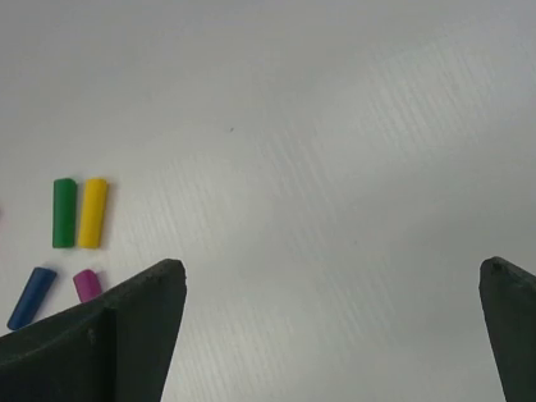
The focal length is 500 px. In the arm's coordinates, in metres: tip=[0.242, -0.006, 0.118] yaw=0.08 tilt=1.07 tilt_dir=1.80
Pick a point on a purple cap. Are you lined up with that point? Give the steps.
Purple cap: at (86, 281)
Where the gripper would land if lowered vertically: (389, 279)
Gap right in the image ~ -0.174 m
Gap up in the image ~ 0.001 m
Image right, in the arm's axes = (cos(yaw), sin(yaw)) = (cos(0.08), sin(0.08)) = (0.997, 0.080)
Image up, in the arm's axes = (-sin(yaw), cos(yaw)) = (-0.080, 0.997)
Move = gap right * image right + gap up * image up = -0.174 * (0.997, 0.080) + 0.001 * (-0.080, 0.997) = (-0.174, -0.013) m
Target = tip + move = (0.242, -0.006) + (-0.174, -0.013) = (0.068, -0.019) m
Distance to move = sqrt((-0.174)**2 + (-0.013)**2) = 0.174 m
Lined up (within 0.02 m)? 0.174 >= 0.02, so no
